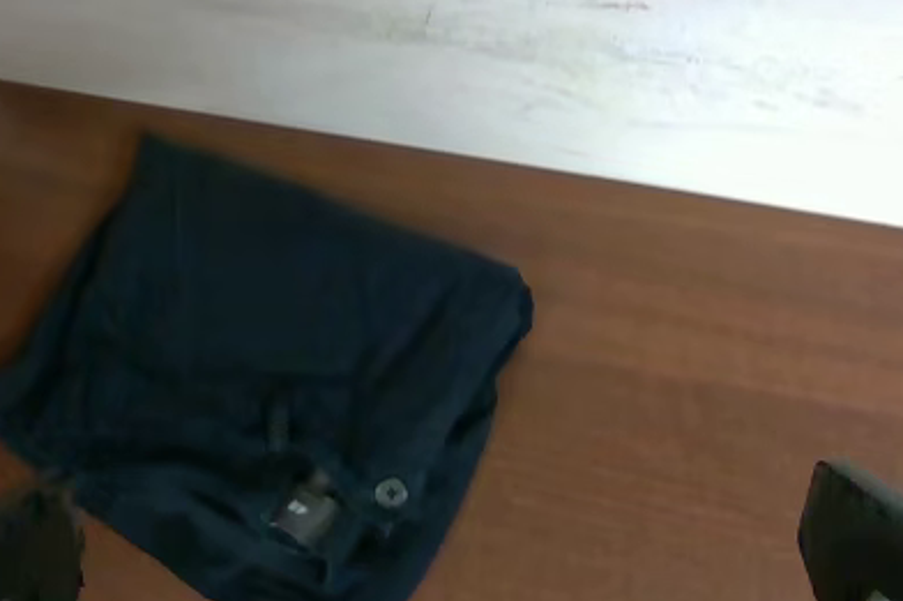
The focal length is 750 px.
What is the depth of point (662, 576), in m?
0.441
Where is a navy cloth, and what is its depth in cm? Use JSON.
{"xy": [272, 339], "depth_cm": 47.2}
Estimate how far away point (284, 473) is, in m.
0.435
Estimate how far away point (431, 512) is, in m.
0.440
